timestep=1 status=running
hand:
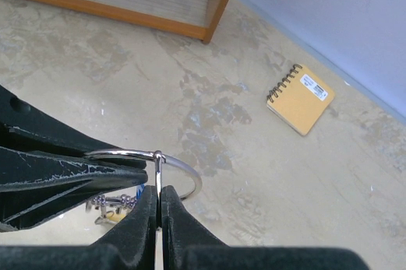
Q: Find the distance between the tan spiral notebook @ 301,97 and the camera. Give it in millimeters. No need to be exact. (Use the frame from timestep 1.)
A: Somewhere near 491 mm.
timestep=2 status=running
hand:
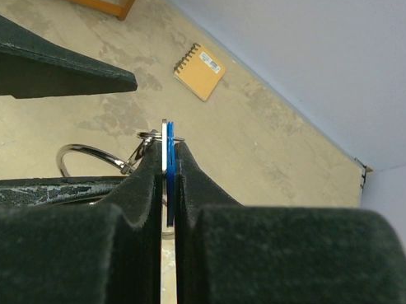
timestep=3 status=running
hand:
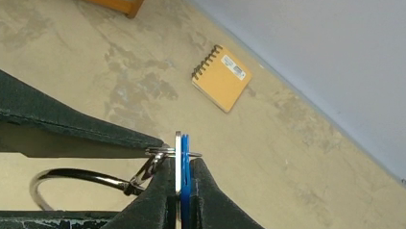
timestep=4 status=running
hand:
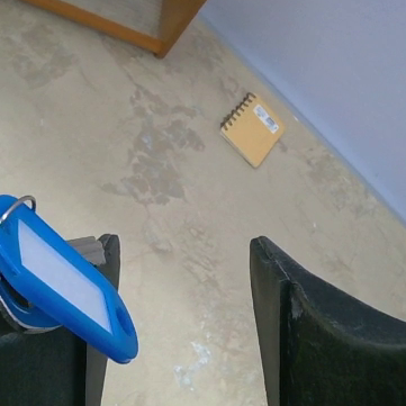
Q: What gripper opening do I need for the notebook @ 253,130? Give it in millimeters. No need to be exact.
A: Maybe 84 mm.
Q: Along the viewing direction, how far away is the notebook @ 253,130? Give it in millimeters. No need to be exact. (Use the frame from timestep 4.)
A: Depth: 680 mm.
